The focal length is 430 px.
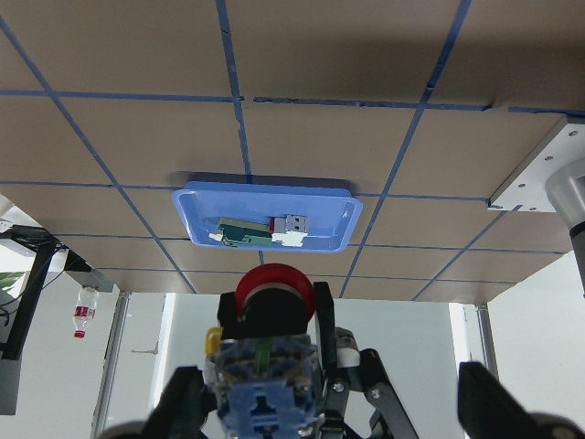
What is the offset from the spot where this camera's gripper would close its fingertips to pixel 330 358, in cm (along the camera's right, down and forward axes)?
(0.5, 0.7, 3.8)

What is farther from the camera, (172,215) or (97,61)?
(172,215)

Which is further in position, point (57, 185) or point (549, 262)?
point (549, 262)

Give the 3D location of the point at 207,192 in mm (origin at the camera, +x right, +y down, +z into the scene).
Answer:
(-146, -46, 719)

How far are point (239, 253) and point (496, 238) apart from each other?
0.59 m

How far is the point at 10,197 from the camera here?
2.646 ft

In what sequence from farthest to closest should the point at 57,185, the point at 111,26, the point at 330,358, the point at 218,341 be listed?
the point at 57,185 → the point at 111,26 → the point at 330,358 → the point at 218,341

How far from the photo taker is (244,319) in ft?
0.58

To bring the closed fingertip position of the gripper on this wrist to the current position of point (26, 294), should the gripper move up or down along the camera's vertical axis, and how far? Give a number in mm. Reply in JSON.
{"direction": "down", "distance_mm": 141}

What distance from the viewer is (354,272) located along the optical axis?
114.7cm

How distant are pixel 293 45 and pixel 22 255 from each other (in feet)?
3.93

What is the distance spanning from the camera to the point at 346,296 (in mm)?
1379

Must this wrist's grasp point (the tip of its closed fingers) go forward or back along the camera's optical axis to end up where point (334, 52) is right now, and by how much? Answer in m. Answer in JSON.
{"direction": "forward", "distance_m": 0.309}

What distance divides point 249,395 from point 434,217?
0.75 meters

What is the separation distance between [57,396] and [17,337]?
56.00 inches

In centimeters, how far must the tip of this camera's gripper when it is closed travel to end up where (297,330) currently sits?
2.0

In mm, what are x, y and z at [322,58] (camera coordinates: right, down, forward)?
(31, -181, 476)

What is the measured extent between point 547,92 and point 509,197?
0.25m

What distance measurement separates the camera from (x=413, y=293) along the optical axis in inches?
51.69

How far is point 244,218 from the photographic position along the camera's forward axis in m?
0.86

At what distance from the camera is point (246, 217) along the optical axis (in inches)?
33.66

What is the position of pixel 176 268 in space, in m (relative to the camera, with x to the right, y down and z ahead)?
(-0.323, 0.134, 1.169)

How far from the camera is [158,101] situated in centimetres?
55.2

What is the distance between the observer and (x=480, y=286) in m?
1.24

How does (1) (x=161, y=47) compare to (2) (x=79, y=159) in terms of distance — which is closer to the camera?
(1) (x=161, y=47)

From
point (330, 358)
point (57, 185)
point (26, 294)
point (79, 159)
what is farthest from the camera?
point (26, 294)
